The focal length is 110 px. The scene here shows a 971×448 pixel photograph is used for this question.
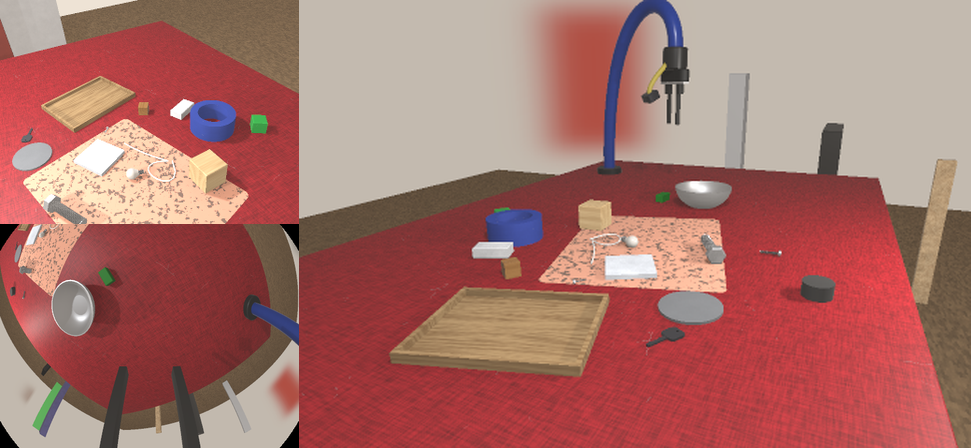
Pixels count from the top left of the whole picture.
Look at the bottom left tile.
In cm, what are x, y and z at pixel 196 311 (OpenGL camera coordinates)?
(12.5, 6.7, -26.4)

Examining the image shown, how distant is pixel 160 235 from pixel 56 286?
0.334 metres

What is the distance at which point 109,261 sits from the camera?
0.670 feet

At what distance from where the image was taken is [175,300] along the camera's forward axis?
0.829 feet

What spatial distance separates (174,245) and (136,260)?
9.9cm

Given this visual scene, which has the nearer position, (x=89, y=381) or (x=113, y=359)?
(x=113, y=359)

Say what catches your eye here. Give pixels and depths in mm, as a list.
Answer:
- block [106, 276]: 205 mm
- bowl [73, 307]: 252 mm

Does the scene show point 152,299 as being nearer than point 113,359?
Yes

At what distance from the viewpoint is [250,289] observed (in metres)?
0.217

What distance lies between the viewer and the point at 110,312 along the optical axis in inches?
10.51

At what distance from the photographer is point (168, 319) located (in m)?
0.276

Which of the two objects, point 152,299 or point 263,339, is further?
point 263,339

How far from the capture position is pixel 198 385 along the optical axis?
413 millimetres

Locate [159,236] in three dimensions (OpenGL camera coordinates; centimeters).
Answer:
(2.3, 23.7, -17.6)

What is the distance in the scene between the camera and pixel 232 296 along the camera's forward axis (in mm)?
237

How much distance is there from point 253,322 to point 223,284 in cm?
22.0

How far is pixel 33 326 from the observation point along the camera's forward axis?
280mm

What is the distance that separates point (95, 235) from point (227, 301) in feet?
1.346
